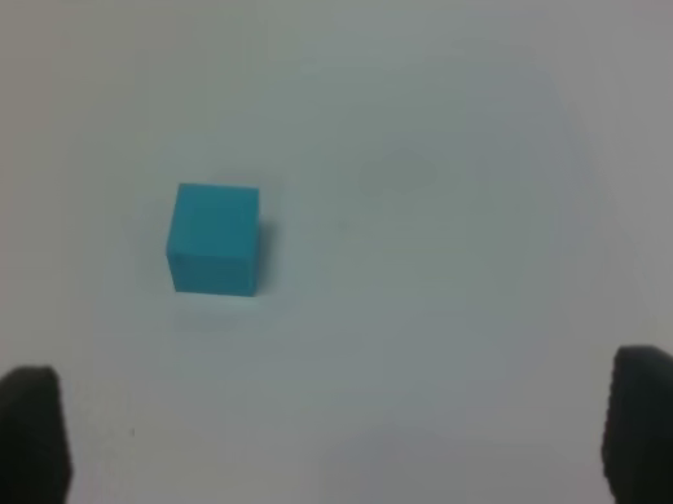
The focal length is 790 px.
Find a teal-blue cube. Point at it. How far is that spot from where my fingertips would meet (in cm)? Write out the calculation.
Where the fingertips would meet: at (319, 390), depth ≈ 12.0 cm
Teal-blue cube: at (212, 248), depth ≈ 37.1 cm
Forward = object depth − fingertip depth = 37.1 − 12.0 = 25.1 cm
Right of the fingertips ≈ -4.5 cm
Down from the fingertips ≈ -0.4 cm
Total distance = √(forward² + right² + down²) = √(25.1² + (-4.5)² + (-0.4)²) = 25.5 cm
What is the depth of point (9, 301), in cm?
38.7
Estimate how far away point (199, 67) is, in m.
0.490
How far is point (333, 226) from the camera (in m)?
0.421
